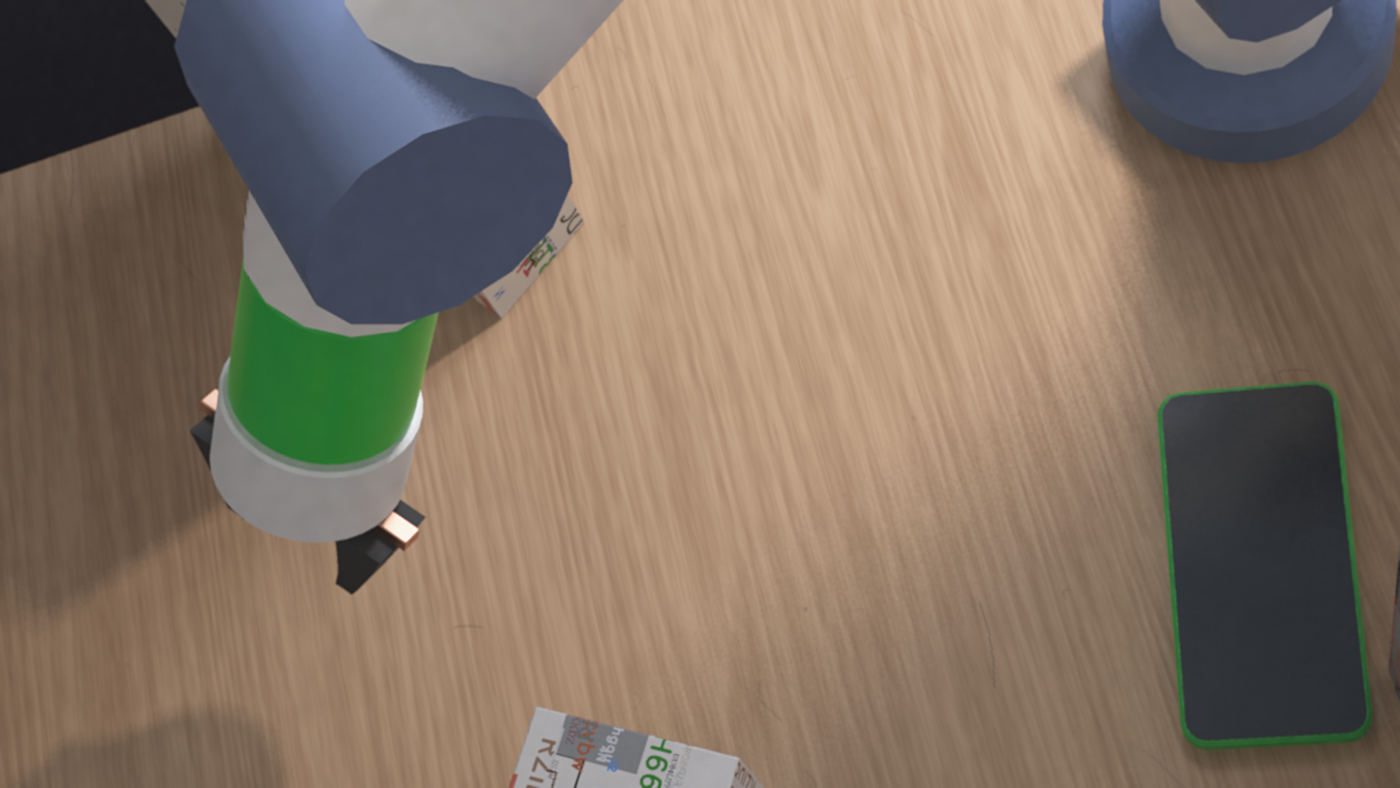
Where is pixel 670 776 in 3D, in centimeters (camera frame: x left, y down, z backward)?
(1.0, 12.5, -77.6)

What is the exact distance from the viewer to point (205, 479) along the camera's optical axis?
3.573ft

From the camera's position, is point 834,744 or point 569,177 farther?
point 834,744

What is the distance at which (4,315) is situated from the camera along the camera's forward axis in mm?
1152

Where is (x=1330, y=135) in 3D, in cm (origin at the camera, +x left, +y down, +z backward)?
(-27.0, -11.1, -101.8)

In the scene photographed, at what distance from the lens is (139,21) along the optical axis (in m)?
1.33

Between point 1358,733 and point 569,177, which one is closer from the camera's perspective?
point 569,177

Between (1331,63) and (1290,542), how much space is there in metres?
0.21

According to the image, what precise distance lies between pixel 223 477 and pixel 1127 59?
424 mm

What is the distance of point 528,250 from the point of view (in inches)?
31.18

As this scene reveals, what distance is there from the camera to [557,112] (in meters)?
1.12

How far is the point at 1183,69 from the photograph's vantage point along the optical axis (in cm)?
101.6

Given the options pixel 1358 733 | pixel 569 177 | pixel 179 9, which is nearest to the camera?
pixel 569 177

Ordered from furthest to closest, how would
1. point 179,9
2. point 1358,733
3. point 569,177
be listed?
point 179,9, point 1358,733, point 569,177

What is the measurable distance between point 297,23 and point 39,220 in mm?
473

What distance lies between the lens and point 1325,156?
1023 mm

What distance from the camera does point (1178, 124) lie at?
101.5 centimetres

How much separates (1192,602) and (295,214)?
411 millimetres

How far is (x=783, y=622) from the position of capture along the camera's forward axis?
996 mm

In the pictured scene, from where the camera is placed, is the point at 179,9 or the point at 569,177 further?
the point at 179,9

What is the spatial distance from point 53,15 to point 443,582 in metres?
0.47

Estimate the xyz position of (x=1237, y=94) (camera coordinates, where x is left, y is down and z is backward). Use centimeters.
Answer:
(-22.7, -12.7, -100.5)

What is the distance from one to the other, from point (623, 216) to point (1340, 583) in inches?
14.25
